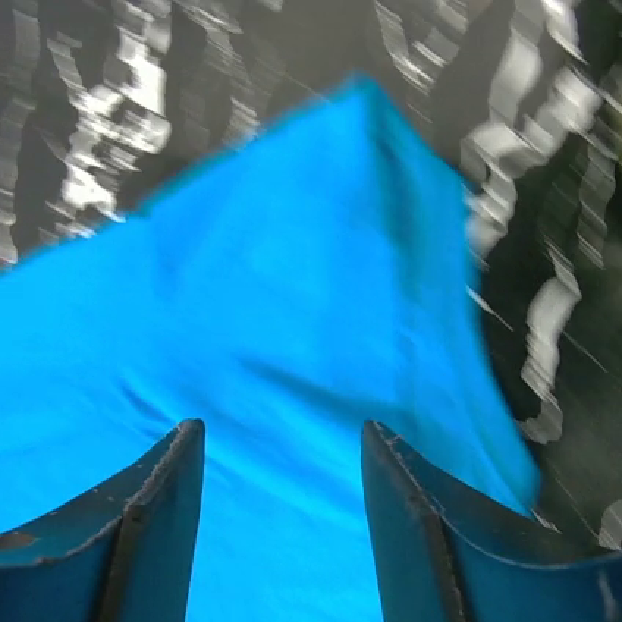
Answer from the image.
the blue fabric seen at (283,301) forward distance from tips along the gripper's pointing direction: 13 cm
